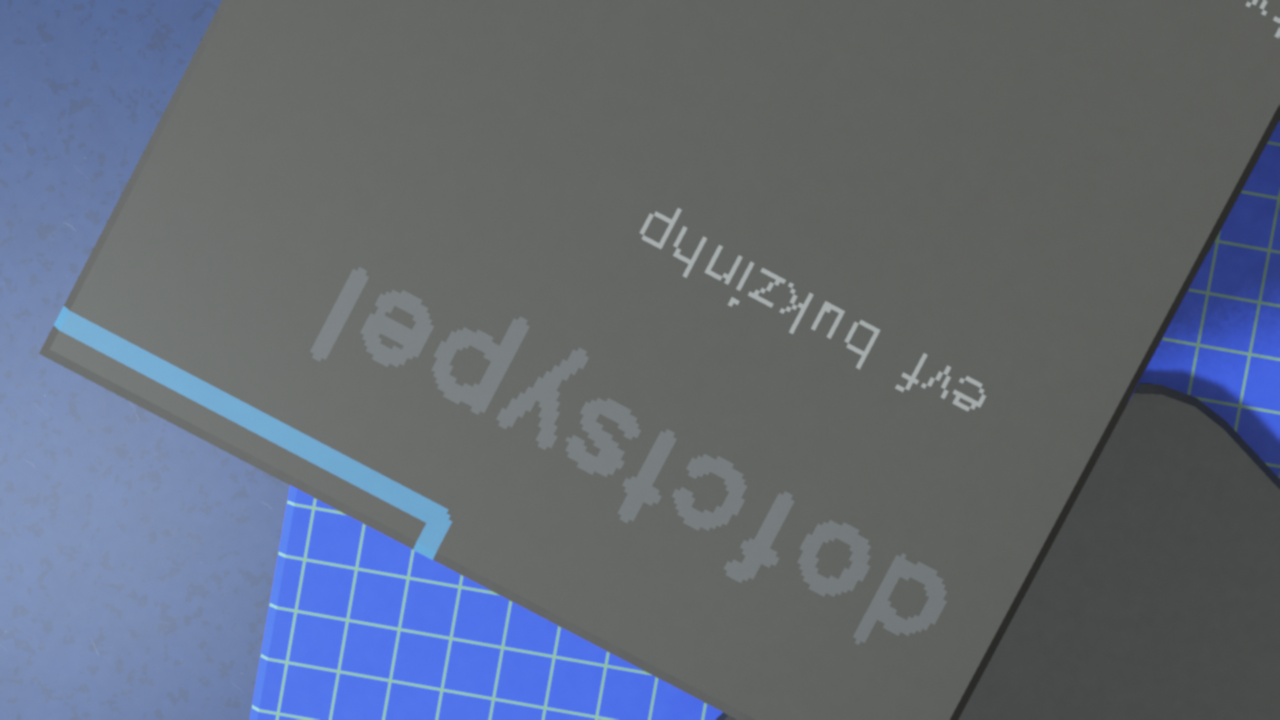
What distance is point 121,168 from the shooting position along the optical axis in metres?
1.254

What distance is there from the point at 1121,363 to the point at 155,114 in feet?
4.038

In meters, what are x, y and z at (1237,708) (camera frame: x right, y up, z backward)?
(0.124, -0.072, -0.326)

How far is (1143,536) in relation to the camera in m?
0.325

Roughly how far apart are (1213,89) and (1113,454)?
0.223 meters

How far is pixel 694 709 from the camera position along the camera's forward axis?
33.6 centimetres

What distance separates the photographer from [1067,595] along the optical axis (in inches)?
12.80

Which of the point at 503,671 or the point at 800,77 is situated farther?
the point at 503,671

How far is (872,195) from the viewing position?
0.112 meters

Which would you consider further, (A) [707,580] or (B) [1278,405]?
(B) [1278,405]

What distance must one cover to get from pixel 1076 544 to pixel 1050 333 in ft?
0.735

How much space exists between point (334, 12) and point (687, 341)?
0.034 metres

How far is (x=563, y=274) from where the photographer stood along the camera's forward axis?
0.113m

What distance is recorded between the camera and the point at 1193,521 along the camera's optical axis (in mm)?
325

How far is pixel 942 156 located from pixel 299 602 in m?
0.250

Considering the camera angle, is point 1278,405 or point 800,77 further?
point 1278,405

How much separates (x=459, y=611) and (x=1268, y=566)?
16.9 cm

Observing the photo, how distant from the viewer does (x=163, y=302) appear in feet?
0.370

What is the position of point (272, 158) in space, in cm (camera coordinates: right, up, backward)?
(-2.6, 1.4, -11.2)

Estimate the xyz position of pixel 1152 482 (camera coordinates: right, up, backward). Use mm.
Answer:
(106, -25, -324)

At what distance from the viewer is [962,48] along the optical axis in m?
0.112
